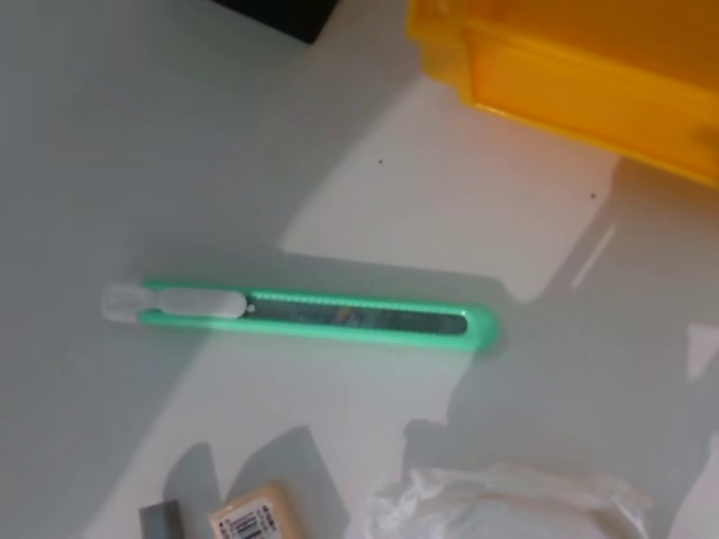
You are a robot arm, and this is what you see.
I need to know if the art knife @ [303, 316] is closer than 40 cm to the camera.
yes
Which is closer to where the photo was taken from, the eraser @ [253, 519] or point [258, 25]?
The eraser @ [253, 519] is nearer.
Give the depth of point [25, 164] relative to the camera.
I'd say 25.2 cm.
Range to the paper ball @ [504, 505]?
Roughly 20.2 cm.
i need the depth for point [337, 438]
Its depth is about 21.7 cm.
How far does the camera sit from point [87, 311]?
Depth: 23.6 cm.
